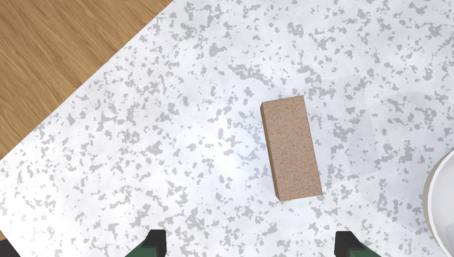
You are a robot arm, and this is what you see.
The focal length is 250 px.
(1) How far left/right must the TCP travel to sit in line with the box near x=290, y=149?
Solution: Right 4.9 centimetres
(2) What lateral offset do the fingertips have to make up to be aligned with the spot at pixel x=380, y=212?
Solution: Right 15.1 centimetres
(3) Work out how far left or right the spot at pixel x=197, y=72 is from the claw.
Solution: Left 4.9 centimetres
